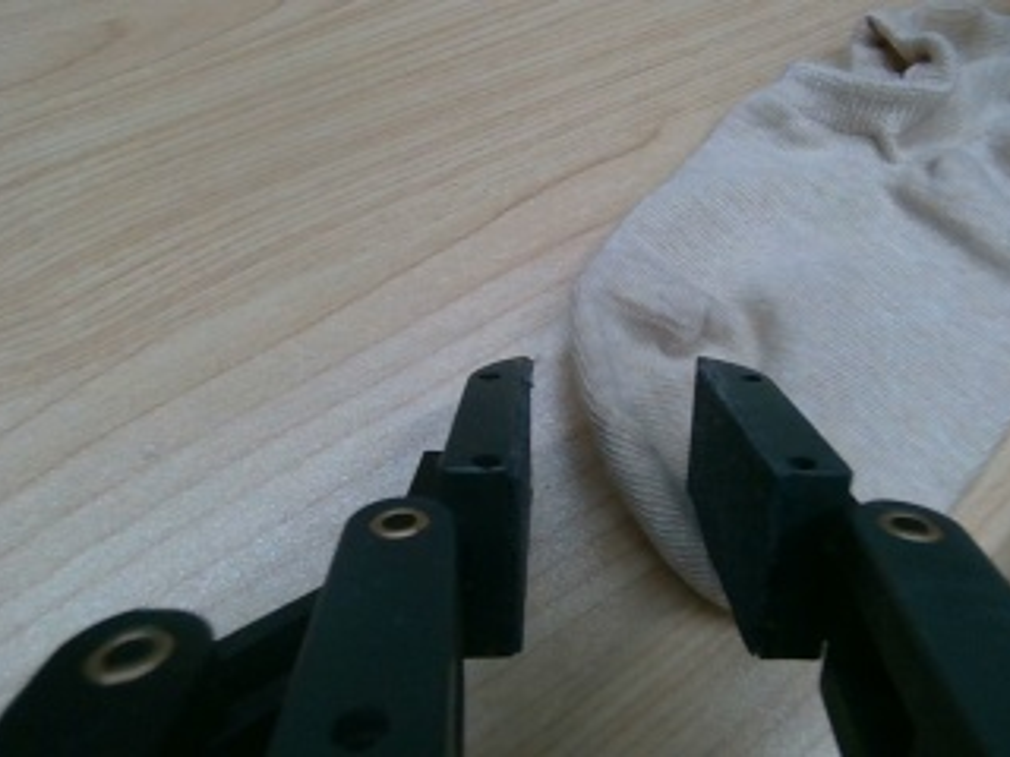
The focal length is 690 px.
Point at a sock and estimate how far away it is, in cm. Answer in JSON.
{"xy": [863, 253], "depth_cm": 13.1}
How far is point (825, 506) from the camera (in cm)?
7.1
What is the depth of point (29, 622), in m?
0.097
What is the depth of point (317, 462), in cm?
11.2
